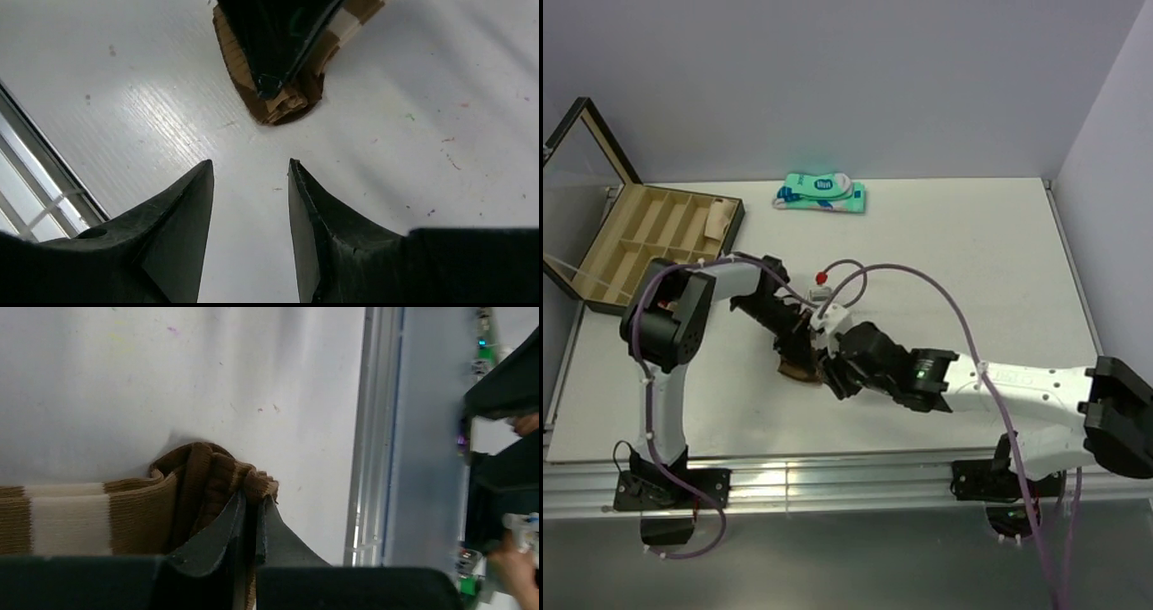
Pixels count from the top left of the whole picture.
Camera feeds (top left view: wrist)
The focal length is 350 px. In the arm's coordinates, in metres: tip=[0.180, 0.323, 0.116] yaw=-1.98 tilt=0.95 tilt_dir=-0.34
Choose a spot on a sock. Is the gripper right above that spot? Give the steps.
Sock: at (283, 97)
Where the gripper would land: (271, 162)
Offset right in the image: about 0.011 m
Offset up in the image: about 0.043 m
Image right, in the arm's axes = (cos(yaw), sin(yaw)) = (cos(-1.98), sin(-1.98)) = (-0.398, -0.917)
Image up, in the arm's axes = (-sin(yaw), cos(yaw)) = (0.917, -0.398)
Move = offset right * image right + offset up * image up = 0.011 * (-0.398, -0.917) + 0.043 * (0.917, -0.398) = (0.035, -0.027) m
Goal = tip + move = (0.180, 0.323) + (0.035, -0.027) = (0.215, 0.296) m
Length of the move = sqrt(0.035^2 + (-0.027)^2) = 0.044 m
Lined up (within 0.02 m)? 0.044 >= 0.02, so no
